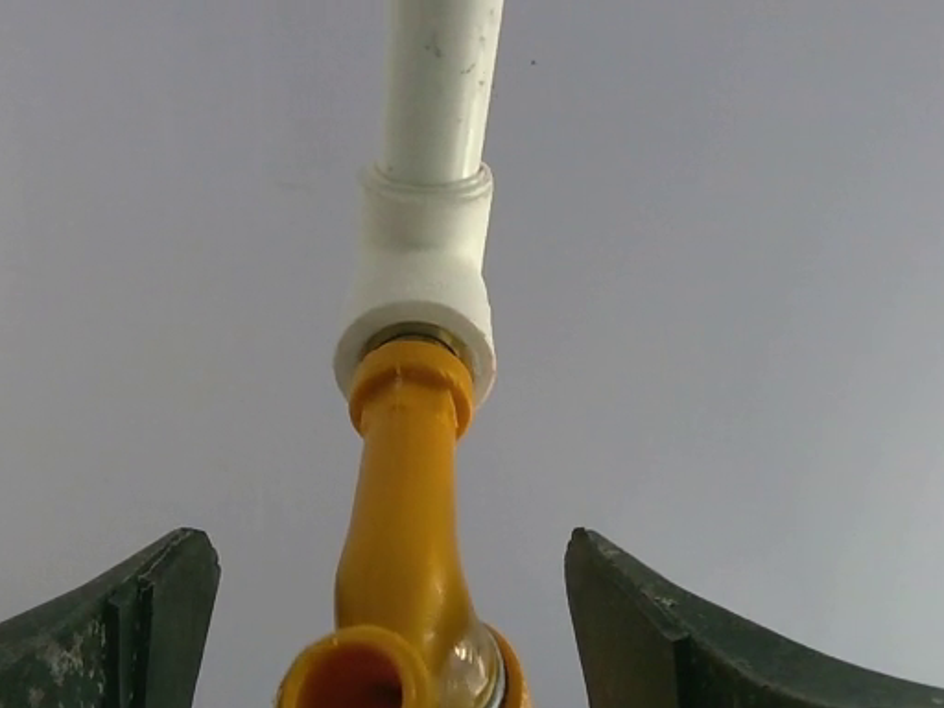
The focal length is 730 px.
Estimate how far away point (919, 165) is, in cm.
53.8
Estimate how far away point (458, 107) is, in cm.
15.2
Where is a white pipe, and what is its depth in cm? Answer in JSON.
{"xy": [443, 41], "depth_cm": 14.2}
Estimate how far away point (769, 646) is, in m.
0.083
